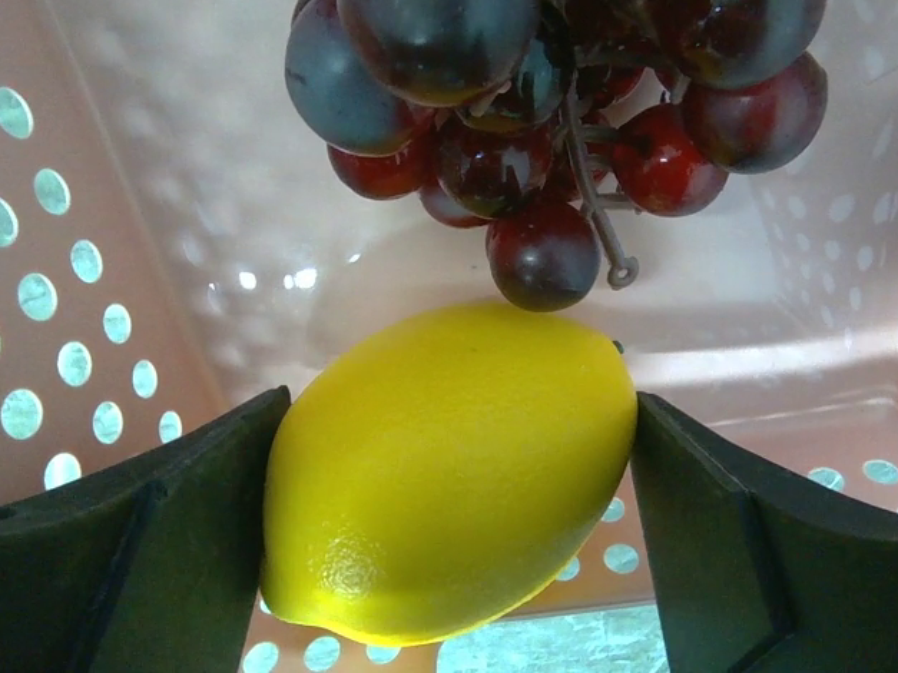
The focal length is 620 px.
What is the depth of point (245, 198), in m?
0.142
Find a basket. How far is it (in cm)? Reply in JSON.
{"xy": [132, 261], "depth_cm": 13.6}
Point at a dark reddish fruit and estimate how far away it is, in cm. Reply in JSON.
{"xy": [751, 125], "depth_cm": 9.1}
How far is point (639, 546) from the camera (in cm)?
15.5
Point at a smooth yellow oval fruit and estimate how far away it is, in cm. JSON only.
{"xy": [447, 461], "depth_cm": 10.5}
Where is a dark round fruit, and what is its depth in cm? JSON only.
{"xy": [443, 36], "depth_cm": 6.0}
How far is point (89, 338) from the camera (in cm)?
12.2
